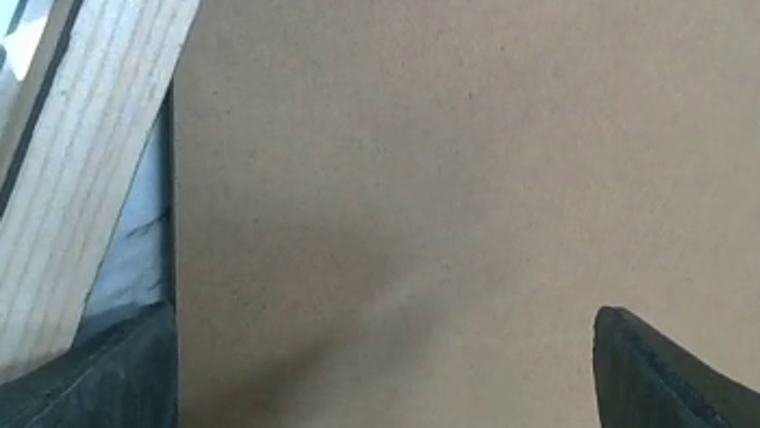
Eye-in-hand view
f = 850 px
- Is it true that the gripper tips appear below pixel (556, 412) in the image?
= no
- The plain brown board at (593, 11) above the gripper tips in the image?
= yes
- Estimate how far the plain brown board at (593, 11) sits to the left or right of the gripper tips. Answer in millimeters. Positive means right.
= 47
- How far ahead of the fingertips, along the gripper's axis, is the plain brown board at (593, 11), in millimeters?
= 87
